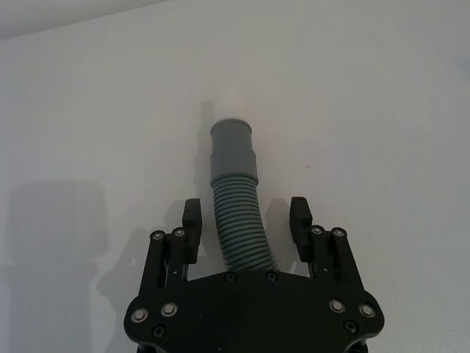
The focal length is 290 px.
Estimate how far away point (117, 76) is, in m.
0.254
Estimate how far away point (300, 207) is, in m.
0.165
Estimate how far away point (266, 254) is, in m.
0.151
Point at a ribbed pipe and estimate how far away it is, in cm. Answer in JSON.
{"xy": [236, 213], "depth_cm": 15.9}
